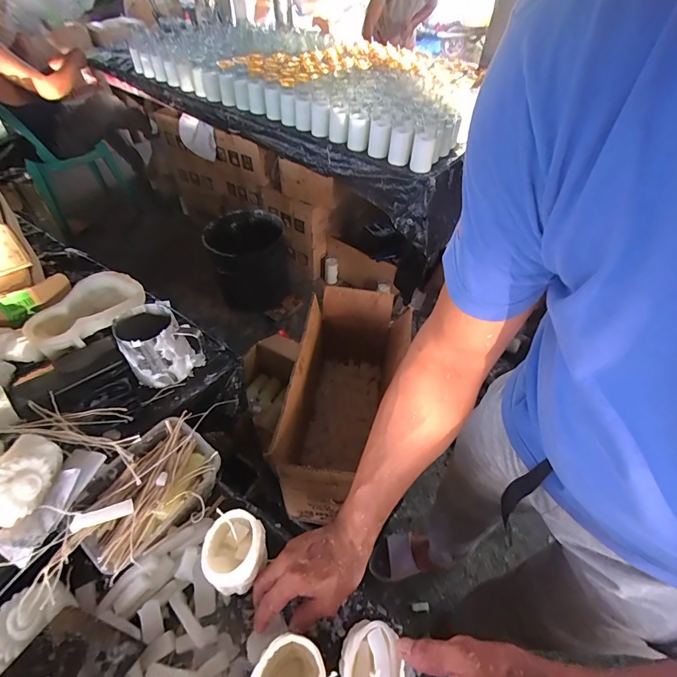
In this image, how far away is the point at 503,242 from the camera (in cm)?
27.3

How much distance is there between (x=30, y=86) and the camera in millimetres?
1466

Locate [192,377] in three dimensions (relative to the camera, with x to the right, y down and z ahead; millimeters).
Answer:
(-235, 63, 608)

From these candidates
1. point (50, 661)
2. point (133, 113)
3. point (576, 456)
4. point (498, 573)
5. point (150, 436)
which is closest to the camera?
point (576, 456)

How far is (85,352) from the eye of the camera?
2.057 ft

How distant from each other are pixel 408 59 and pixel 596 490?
184.8 centimetres

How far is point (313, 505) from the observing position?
754mm

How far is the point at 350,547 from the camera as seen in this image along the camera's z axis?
0.425 m

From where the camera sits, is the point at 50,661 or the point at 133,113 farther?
the point at 133,113

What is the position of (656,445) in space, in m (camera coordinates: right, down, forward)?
(0.199, 0.067, 0.237)

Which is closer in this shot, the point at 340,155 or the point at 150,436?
the point at 150,436

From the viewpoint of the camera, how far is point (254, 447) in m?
1.045

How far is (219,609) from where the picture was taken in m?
0.451

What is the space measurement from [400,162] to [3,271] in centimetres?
105.9

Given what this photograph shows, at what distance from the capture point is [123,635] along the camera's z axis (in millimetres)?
412

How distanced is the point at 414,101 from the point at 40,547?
1.482 metres

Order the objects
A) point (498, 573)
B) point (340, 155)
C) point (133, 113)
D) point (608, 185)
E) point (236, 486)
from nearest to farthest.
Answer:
1. point (608, 185)
2. point (236, 486)
3. point (498, 573)
4. point (340, 155)
5. point (133, 113)

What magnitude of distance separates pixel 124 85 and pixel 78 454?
184.9 centimetres

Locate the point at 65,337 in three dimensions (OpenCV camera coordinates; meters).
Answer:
(-0.434, -0.001, 0.603)

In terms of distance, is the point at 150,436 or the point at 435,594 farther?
the point at 435,594

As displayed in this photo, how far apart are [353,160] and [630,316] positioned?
1184 mm

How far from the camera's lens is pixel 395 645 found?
0.349m

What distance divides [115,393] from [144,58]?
1.802 m
